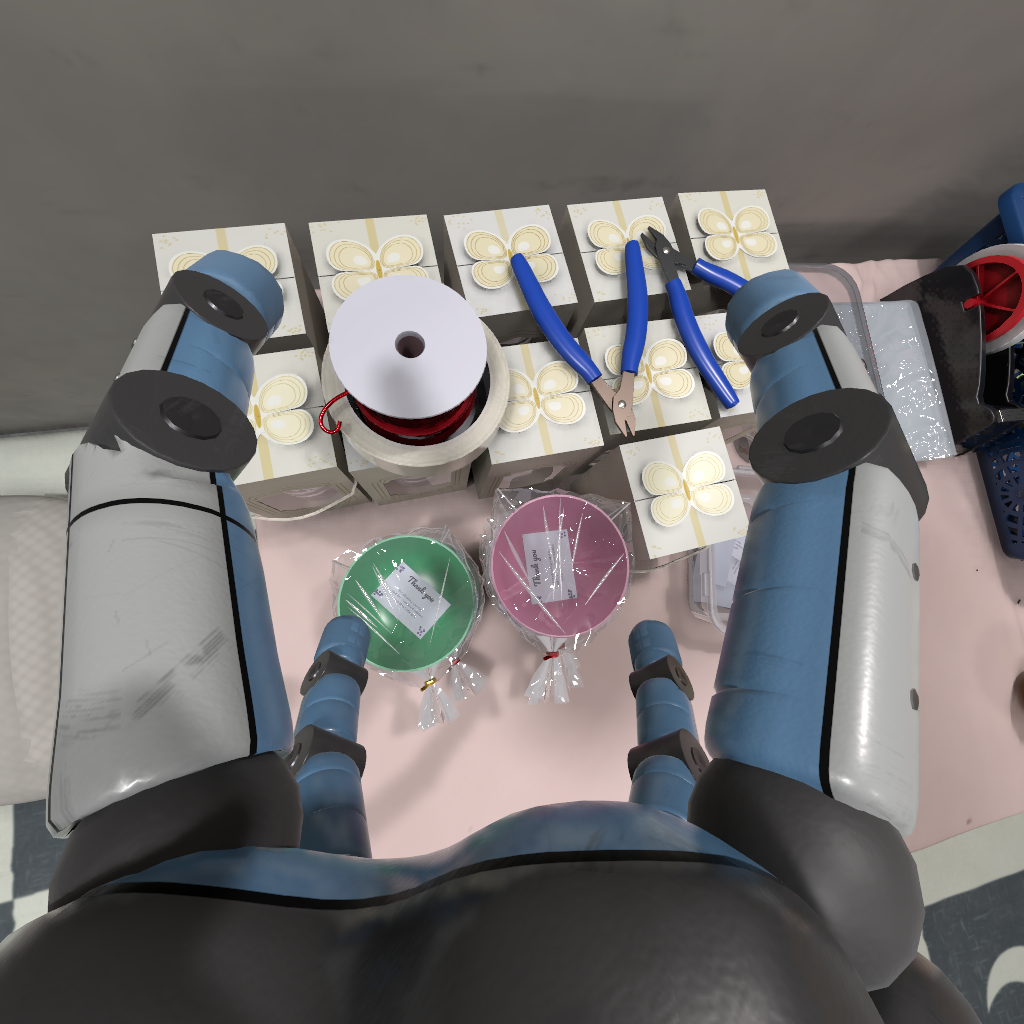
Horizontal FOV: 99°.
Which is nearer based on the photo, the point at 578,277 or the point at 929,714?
the point at 578,277

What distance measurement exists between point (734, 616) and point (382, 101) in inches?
14.57

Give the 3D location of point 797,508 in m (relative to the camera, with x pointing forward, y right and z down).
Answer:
(0.055, 0.036, 0.000)

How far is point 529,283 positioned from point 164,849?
29.0 cm

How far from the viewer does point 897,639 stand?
0.145ft

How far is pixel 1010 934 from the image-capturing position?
0.70 m

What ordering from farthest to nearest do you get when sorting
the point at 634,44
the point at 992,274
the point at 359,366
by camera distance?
1. the point at 992,274
2. the point at 634,44
3. the point at 359,366

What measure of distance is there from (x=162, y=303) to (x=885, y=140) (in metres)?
0.56

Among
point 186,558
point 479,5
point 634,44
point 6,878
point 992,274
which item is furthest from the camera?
point 6,878

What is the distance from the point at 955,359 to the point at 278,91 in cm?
59.3

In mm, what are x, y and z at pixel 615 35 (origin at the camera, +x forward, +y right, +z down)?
(261, 63, -289)

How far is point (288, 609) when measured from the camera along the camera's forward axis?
33.0 cm

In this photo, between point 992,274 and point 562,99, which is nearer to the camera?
point 562,99

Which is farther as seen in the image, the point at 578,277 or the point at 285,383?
the point at 578,277

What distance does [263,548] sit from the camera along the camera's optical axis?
13.17 inches

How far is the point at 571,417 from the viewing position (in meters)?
0.27

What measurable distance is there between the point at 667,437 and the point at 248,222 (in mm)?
367

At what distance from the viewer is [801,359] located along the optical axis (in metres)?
0.07

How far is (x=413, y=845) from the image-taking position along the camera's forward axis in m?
0.32

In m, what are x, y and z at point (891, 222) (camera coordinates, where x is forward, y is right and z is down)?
(0.478, 0.421, -0.321)

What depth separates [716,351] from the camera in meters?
0.29

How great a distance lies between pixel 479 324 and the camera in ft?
0.67

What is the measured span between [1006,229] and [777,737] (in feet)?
2.06
